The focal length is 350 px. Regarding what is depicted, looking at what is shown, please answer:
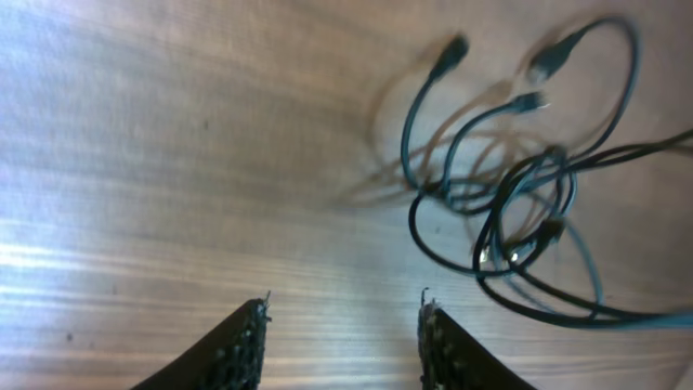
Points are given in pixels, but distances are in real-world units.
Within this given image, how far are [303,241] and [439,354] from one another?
0.21 metres

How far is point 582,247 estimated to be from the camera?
414 millimetres

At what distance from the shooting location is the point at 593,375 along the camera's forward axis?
0.54 meters

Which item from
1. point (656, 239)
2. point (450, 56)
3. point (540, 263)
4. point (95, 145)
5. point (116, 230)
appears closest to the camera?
point (95, 145)

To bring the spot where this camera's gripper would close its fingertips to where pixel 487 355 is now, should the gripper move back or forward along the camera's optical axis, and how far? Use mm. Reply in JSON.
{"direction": "back", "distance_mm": 29}

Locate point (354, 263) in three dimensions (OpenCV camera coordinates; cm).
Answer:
(0.6, 5.9, 30.6)

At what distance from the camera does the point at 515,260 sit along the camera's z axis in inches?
14.96

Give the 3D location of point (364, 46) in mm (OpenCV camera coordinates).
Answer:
(12, -105, 245)

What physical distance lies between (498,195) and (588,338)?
0.33 meters

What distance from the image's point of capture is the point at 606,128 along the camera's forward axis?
359mm

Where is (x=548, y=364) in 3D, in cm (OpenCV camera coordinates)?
(27.8, 23.3, 48.1)

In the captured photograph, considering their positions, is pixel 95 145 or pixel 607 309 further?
pixel 607 309

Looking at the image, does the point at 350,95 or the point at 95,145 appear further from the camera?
the point at 350,95

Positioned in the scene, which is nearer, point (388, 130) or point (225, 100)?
point (225, 100)

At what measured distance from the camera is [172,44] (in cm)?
20.5

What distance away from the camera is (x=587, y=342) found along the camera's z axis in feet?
1.63

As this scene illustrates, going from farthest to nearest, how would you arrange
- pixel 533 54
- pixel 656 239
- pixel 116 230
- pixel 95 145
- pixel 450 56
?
pixel 656 239 → pixel 533 54 → pixel 450 56 → pixel 116 230 → pixel 95 145

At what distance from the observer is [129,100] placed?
0.679 ft

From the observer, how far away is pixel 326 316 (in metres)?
0.32

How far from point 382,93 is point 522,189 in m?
0.18

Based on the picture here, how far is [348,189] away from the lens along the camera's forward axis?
0.913 feet

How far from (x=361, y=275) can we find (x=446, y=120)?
0.497 feet

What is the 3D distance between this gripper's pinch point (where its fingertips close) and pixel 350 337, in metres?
0.26

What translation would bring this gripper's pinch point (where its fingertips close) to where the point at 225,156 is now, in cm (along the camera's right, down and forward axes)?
(-8.1, -6.0, 14.2)

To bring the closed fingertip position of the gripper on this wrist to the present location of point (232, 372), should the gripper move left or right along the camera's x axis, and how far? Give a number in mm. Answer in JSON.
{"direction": "left", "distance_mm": 22}

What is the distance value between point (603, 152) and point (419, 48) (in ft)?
0.83

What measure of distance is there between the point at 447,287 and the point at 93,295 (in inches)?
11.88
